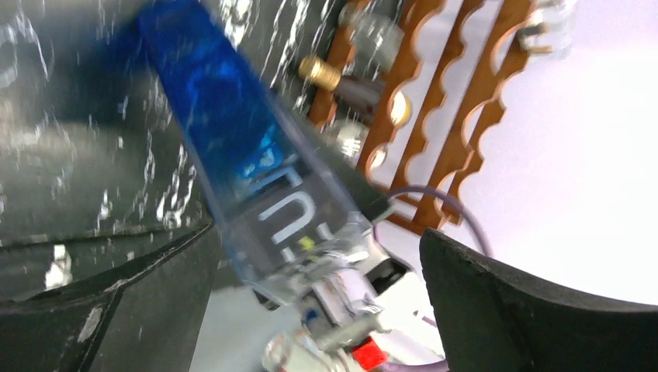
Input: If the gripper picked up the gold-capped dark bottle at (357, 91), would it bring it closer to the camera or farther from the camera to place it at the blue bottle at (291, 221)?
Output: Closer
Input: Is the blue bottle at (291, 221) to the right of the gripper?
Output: No
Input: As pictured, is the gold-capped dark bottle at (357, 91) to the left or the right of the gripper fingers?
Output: Right
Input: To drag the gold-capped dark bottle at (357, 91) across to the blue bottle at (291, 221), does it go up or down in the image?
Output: Down
